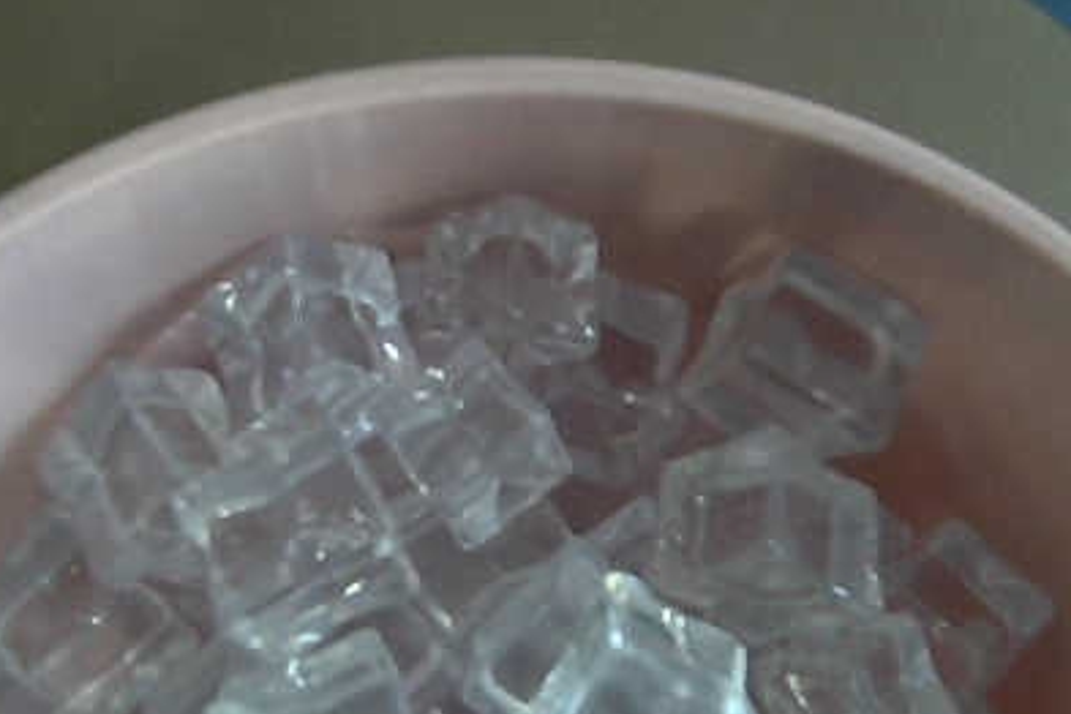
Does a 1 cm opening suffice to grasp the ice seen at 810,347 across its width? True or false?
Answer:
False.
